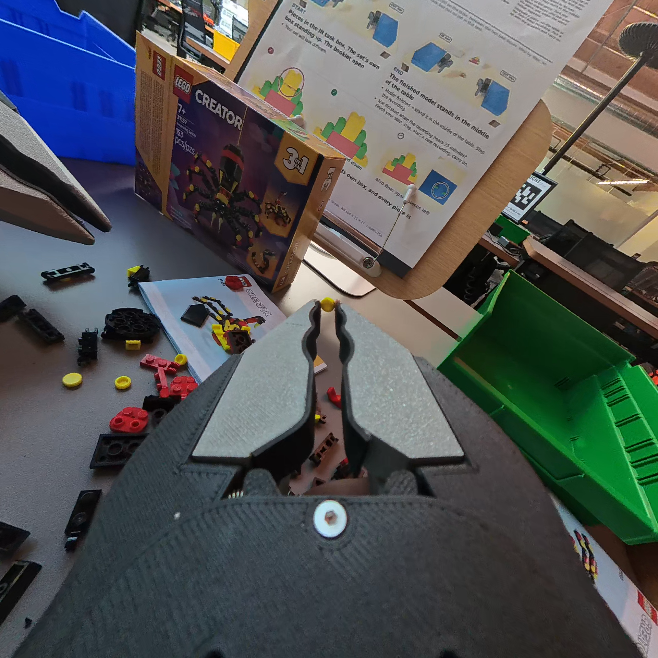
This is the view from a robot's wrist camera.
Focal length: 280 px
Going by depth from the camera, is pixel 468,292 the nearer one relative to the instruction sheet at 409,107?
No
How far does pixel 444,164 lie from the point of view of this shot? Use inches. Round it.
Somewhere near 11 inches.
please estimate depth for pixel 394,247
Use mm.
296 millimetres.
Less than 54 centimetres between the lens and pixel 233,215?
Yes
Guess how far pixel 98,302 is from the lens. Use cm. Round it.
Depth: 20 centimetres.
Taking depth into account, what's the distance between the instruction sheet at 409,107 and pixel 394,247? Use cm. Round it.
Close to 14 centimetres.
